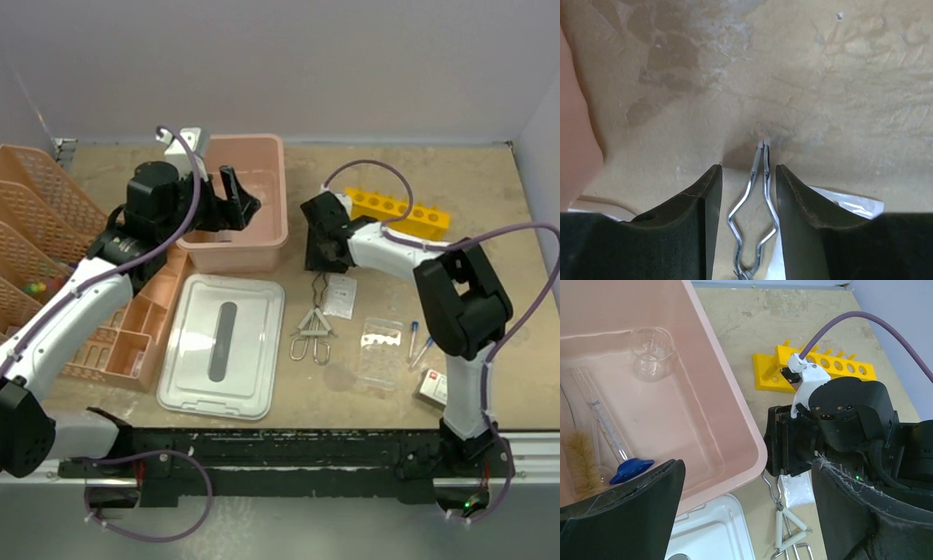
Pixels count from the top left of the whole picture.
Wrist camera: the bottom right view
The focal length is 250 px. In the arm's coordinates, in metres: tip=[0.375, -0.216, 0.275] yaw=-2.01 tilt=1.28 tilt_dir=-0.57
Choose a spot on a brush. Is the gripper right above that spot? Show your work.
Brush: at (582, 460)
Where the gripper would land: (704, 492)
Error right in the image ≈ -0.129 m
Error up in the image ≈ 0.042 m
Image right, in the arm's axes = (cos(yaw), sin(yaw)) = (cos(-2.01), sin(-2.01)) = (-0.425, -0.905)
Image up, in the arm's axes = (-sin(yaw), cos(yaw)) = (0.905, -0.425)
Move = error right · image right + error up · image up = -0.129 · (-0.425, -0.905) + 0.042 · (0.905, -0.425) = (0.093, 0.099) m
New position = tip + move = (0.375, -0.216) + (0.093, 0.099) = (0.468, -0.117) m
Distance to move = √(0.093² + 0.099²) = 0.136 m
Lined up (within 0.02 m)? 0.136 ≥ 0.02, so no
